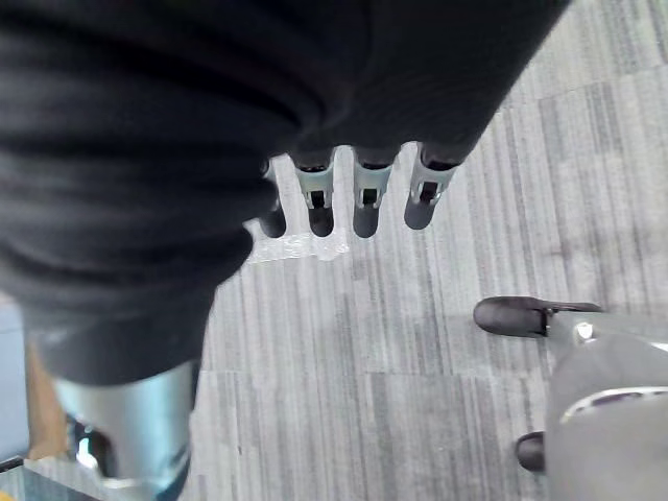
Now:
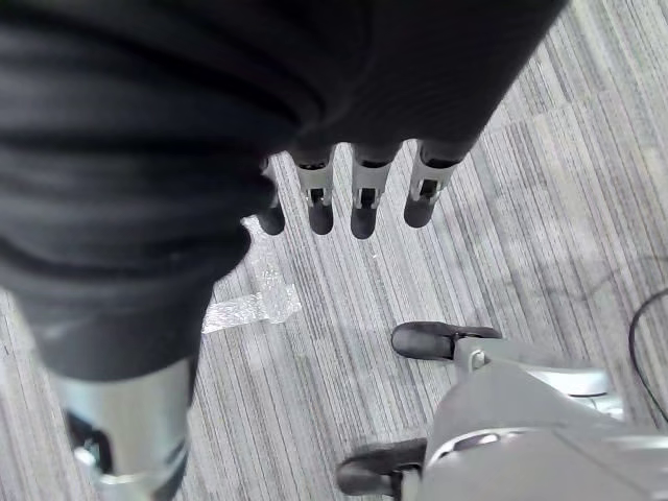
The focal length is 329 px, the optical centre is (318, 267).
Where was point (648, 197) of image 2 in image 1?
out of view
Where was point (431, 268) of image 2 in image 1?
[475, 227]
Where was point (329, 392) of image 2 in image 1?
[360, 329]
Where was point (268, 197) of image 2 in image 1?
on the gripper
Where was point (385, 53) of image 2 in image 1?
on the gripper
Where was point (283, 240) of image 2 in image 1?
[341, 188]
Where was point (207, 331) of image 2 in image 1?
[270, 260]
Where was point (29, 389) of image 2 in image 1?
hidden
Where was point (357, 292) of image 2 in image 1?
[399, 242]
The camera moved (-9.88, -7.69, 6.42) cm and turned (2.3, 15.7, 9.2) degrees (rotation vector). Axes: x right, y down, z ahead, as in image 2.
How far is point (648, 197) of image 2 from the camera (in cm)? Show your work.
Match in image 1: out of view, so can't triangulate
Depth ≈ 53.1 cm
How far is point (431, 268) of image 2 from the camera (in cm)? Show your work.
Match in image 1: (475, 227)
Lens distortion: small
Without the rotation = (475, 227) rotated by (-2.3, -15.7, -9.2) degrees = (368, 227)
Shift in x = 368 - 431 = -63 px
Pixels from centre = 368 - 318 = 50 px
Depth = (focal length × move right - pixels from centre × move ahead) / shift = (329 × (-9.88) - 50 × 6.42) / (-63) = (-3250.52 - 321) / (-63) = -3571.52 / (-63) = 56.7 cm
